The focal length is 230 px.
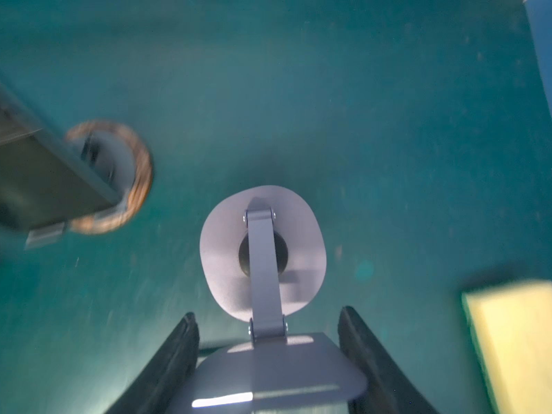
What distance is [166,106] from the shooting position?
8.46 inches

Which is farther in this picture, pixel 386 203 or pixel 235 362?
pixel 386 203

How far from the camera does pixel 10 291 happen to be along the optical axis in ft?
0.61

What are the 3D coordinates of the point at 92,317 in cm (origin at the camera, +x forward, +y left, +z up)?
(19.5, 15.6, -8.7)

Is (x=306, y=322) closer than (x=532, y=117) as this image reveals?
Yes

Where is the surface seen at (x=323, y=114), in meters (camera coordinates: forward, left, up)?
(0.234, -0.048, 0.089)

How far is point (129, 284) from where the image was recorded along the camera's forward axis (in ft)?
0.66

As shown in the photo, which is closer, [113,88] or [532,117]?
[113,88]

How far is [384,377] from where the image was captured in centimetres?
6.6

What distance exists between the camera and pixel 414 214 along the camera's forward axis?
9.40 inches

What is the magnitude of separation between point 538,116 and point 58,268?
19.71 inches

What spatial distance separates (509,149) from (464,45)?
0.12 meters

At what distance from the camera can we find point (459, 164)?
24.9cm

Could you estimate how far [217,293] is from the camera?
0.16 m

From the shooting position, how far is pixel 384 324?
226 mm

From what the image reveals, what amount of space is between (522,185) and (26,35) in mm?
520

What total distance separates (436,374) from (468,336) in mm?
46
